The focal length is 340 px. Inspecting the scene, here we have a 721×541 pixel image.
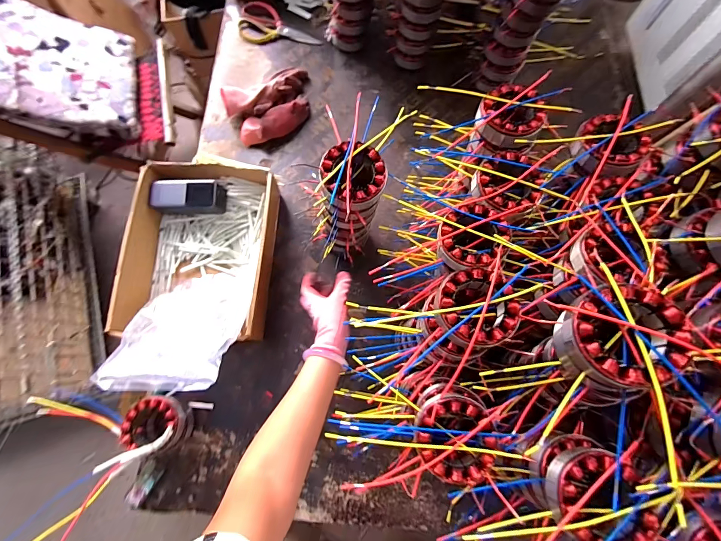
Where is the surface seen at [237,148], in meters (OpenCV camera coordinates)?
(-0.266, -0.264, 0.742)

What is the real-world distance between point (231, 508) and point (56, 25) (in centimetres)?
126.9

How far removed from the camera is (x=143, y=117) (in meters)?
1.012

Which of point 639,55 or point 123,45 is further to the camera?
point 123,45

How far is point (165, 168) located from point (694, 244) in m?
0.804

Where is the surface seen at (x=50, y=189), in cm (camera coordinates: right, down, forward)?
(-98.9, -25.8, 108.9)

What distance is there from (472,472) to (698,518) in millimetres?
200

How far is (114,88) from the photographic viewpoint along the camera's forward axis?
0.963m

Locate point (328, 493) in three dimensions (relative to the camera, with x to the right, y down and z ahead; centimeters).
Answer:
(-5.4, 38.1, 58.3)

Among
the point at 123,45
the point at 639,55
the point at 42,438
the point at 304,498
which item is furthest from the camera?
the point at 42,438

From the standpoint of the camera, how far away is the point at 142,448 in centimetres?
52.2

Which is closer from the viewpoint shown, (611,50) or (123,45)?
(611,50)

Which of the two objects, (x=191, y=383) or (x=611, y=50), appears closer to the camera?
(x=191, y=383)

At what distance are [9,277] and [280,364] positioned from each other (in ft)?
2.644

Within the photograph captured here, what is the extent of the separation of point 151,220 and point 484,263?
594 mm

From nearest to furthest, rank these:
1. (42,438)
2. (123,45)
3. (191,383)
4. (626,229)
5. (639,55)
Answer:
(626,229), (191,383), (639,55), (123,45), (42,438)

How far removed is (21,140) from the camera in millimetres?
1015

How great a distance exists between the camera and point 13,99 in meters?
0.815

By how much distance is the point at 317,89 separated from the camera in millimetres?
766

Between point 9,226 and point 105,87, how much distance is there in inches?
17.90

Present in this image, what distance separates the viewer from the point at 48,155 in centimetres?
109.2

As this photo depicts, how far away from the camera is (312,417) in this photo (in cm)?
43.9

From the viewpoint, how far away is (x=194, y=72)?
1.080 m
